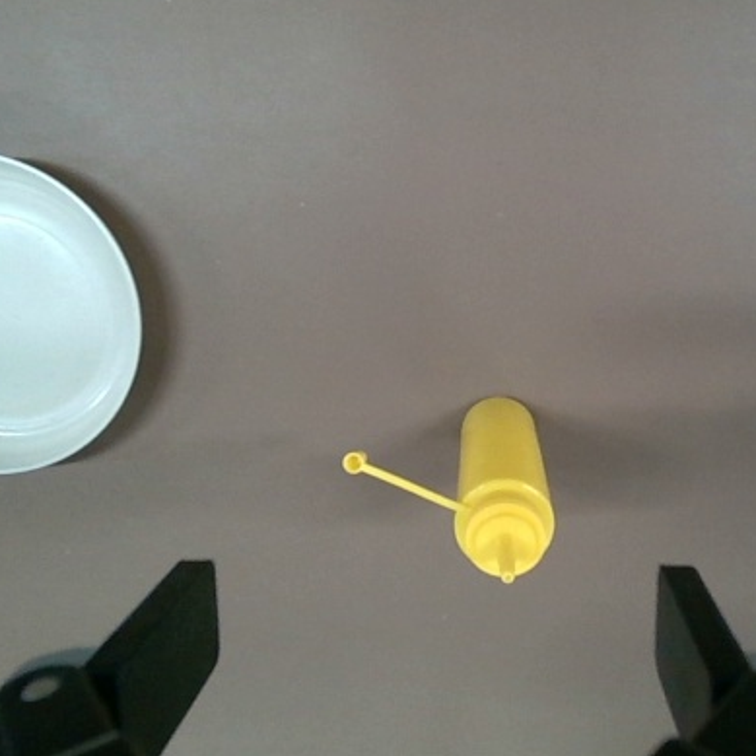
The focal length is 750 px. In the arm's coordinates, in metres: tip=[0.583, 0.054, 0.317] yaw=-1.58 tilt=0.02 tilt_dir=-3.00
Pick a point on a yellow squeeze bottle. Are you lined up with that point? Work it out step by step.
Yellow squeeze bottle: at (502, 508)
Where the gripper would land: (469, 332)
Gap right in the image ≈ 0.017 m
Gap up in the image ≈ -0.055 m
Image right, in the arm's axes = (cos(yaw), sin(yaw)) = (cos(-1.58), sin(-1.58)) = (-0.009, -1.000)
Image up, in the arm's axes = (-sin(yaw), cos(yaw)) = (1.000, -0.009)
Move = gap right × image right + gap up × image up = 0.017 × (-0.009, -1.000) + (-0.055) × (1.000, -0.009) = (-0.055, -0.017) m
New position = tip + move = (0.583, 0.054) + (-0.055, -0.017) = (0.528, 0.037) m
Distance to move = √((-0.055)² + (-0.017)²) = 0.058 m
Lined up (within 0.02 m)? 0.058 ≥ 0.02, so no
